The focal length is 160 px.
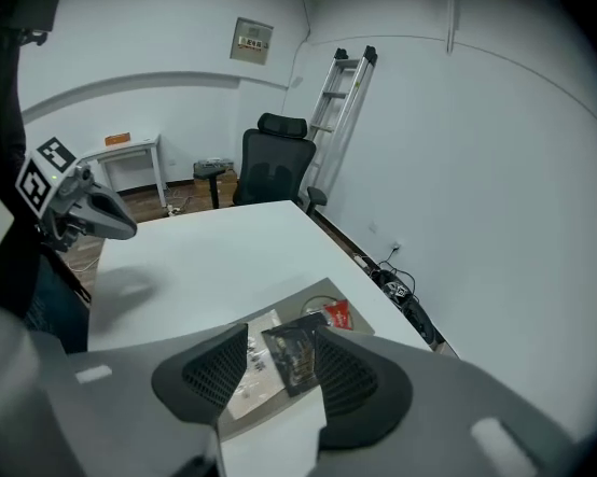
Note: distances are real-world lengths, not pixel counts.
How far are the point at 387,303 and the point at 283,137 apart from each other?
3.957 ft

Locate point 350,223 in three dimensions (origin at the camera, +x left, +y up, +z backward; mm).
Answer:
(-582, 169, -1786)

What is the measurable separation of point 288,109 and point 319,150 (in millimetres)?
945

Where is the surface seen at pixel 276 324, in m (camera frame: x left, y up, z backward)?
(0.027, -0.111, -0.191)

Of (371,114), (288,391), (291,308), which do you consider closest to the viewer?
(288,391)

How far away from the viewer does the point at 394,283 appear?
135.4 centimetres

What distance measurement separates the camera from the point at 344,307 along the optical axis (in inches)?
8.78

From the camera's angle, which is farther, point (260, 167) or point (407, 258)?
point (407, 258)

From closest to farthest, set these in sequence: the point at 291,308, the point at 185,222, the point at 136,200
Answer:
the point at 291,308 < the point at 185,222 < the point at 136,200

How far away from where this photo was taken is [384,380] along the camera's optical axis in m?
0.051

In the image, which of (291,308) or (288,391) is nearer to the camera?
(288,391)

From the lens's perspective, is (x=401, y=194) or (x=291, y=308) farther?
(x=401, y=194)

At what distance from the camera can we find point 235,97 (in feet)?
5.366

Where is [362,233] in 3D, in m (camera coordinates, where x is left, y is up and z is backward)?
(-0.680, 0.060, -1.687)

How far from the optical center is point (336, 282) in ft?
1.188

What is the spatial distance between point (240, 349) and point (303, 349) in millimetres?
96

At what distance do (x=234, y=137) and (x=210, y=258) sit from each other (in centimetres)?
235.5

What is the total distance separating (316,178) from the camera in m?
1.721

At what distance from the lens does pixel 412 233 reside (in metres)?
1.282

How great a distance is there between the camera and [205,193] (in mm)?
1919

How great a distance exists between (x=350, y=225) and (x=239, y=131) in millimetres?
1939

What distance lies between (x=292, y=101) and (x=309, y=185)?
1.283 m

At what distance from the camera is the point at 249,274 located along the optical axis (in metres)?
0.319
